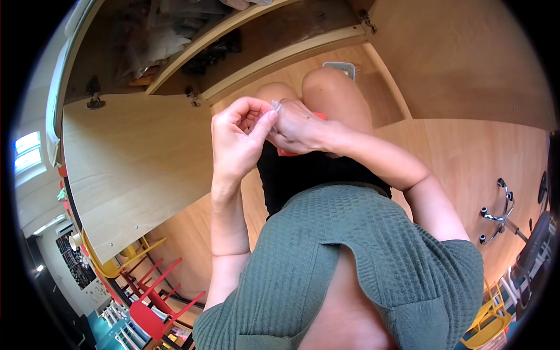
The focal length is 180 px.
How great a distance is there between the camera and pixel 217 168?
0.217 meters

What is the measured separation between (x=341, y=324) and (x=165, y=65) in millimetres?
659

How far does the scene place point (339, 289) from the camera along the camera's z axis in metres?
0.156

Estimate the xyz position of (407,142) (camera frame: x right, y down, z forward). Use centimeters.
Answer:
(51.3, -13.5, 64.6)

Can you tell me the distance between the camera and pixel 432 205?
19.8cm

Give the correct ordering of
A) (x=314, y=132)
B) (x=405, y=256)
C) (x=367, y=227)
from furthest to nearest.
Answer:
(x=314, y=132)
(x=367, y=227)
(x=405, y=256)

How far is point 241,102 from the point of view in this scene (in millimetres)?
208

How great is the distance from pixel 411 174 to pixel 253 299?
0.990ft

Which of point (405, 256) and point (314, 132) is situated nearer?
point (405, 256)

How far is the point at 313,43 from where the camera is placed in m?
0.589

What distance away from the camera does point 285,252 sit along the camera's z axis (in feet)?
0.712

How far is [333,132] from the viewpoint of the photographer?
0.854ft

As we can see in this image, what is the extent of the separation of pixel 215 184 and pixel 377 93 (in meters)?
0.718

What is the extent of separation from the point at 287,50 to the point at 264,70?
0.135m

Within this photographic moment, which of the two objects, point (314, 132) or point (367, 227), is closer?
point (367, 227)

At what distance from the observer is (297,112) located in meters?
0.265

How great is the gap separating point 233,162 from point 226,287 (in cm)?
20.4

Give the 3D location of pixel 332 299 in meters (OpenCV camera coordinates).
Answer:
(0.044, 0.127, 0.145)

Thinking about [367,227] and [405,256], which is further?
[367,227]

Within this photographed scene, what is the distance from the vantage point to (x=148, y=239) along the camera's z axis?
115.6 cm

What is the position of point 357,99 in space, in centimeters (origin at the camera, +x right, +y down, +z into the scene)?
(14.6, -15.8, 34.1)

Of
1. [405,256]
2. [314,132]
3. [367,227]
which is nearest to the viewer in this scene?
[405,256]

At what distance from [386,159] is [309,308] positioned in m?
0.240
